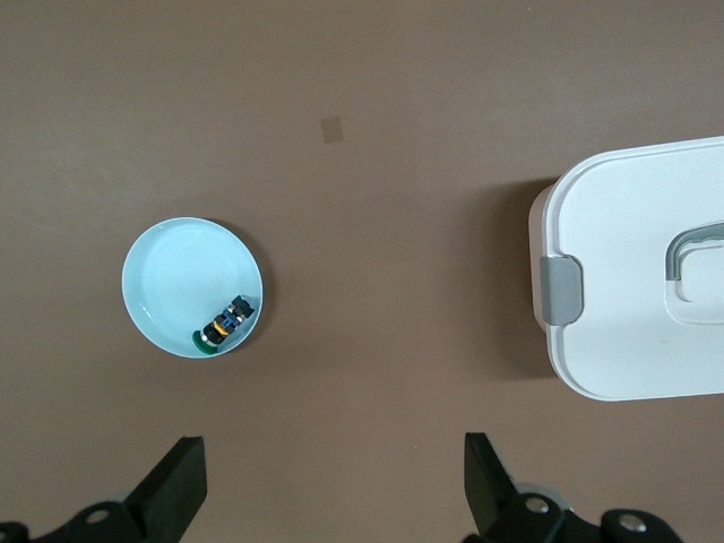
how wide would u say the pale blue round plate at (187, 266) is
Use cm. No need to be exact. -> Around 18 cm, I'd say.
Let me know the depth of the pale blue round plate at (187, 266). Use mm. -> Its depth is about 574 mm.
